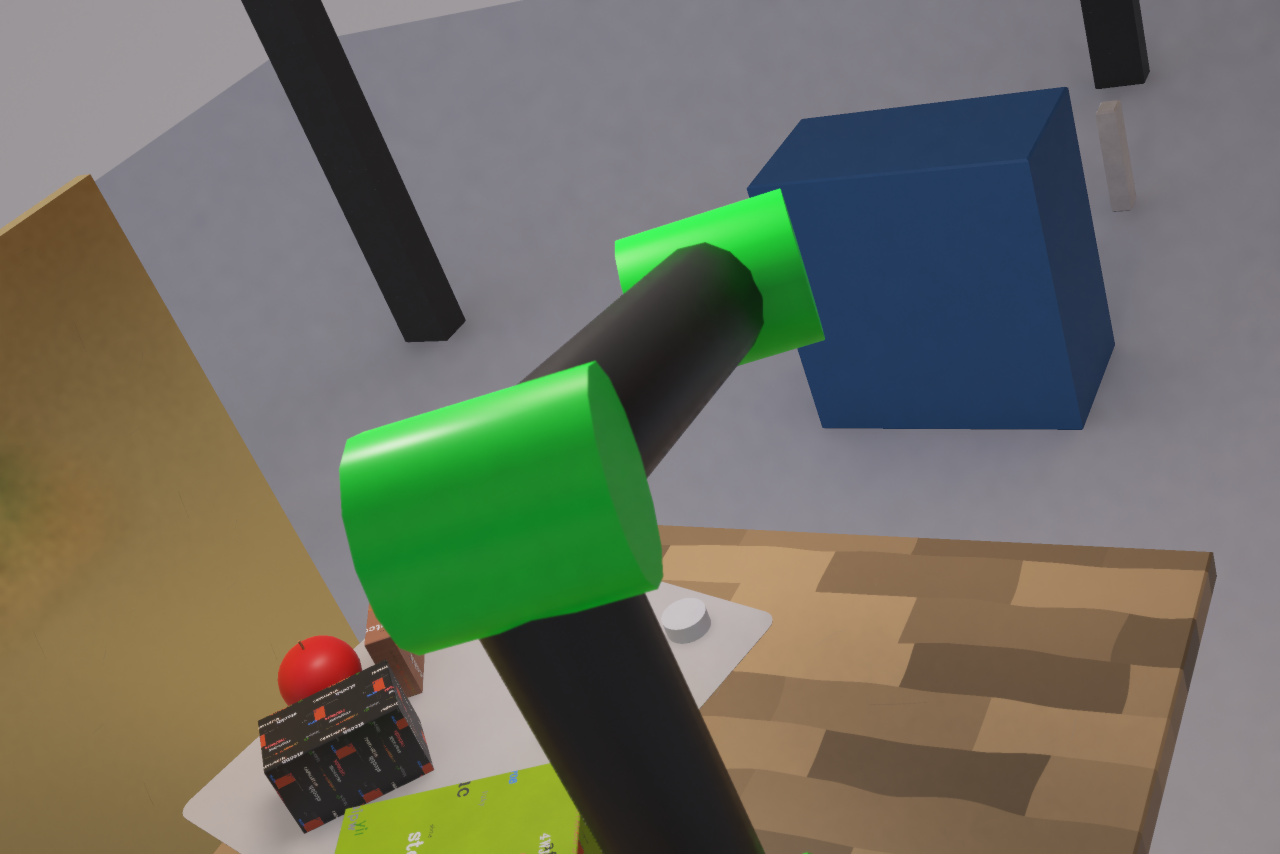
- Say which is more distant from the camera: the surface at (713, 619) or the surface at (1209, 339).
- the surface at (1209, 339)
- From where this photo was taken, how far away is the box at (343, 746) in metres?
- about 1.2 m
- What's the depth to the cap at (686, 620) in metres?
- about 1.2 m
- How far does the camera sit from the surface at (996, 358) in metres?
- about 2.5 m
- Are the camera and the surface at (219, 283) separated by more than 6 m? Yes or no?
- no
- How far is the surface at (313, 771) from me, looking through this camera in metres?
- about 1.2 m
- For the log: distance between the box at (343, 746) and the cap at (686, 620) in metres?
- about 0.3 m
